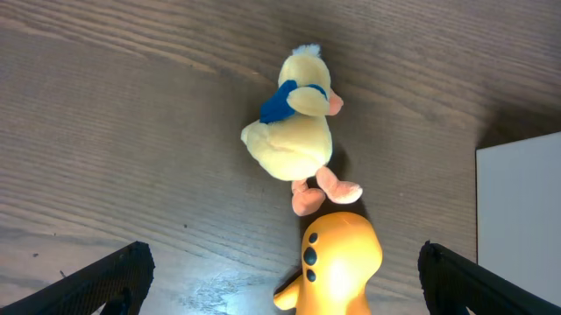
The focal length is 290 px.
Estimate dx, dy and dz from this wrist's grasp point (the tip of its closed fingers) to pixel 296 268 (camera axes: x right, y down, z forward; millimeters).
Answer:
(14, 72, 176)

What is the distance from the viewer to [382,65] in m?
0.303

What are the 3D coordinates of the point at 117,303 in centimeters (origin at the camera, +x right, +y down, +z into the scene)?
(-4.9, 4.3, 8.3)

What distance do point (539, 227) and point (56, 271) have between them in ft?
1.354

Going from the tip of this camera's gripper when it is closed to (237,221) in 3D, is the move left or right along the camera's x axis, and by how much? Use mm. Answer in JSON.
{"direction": "left", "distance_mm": 43}

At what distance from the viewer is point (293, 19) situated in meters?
0.304

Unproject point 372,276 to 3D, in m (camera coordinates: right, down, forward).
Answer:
(0.087, 0.115, 0.274)

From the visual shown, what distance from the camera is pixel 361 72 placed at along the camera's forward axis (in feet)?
0.986

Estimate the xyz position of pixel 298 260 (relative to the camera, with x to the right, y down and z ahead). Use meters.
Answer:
(0.015, 0.098, 0.273)

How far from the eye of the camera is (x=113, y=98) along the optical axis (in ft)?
0.929

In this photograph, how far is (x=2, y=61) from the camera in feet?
0.925

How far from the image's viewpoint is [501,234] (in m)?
0.254

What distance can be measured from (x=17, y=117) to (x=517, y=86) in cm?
51.9

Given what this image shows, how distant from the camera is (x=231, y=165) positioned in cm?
28.1

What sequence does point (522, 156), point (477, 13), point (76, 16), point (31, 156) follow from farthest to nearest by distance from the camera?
1. point (477, 13)
2. point (76, 16)
3. point (31, 156)
4. point (522, 156)

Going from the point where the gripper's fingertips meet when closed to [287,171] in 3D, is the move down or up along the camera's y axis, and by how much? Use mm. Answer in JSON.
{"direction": "up", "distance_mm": 23}

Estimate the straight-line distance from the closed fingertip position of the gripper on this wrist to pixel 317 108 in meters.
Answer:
0.148

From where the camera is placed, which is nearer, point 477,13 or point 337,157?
point 337,157

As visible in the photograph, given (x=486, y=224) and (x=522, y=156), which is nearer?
(x=522, y=156)

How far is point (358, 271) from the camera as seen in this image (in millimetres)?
217

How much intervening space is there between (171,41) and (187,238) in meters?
0.201

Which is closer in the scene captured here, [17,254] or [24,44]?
[17,254]

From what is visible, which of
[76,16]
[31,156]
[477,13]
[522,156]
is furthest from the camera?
[477,13]

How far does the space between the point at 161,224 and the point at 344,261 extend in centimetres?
17.2

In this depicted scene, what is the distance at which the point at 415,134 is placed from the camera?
295mm

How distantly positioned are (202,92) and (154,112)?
5.2 cm

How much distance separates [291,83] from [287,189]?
103mm
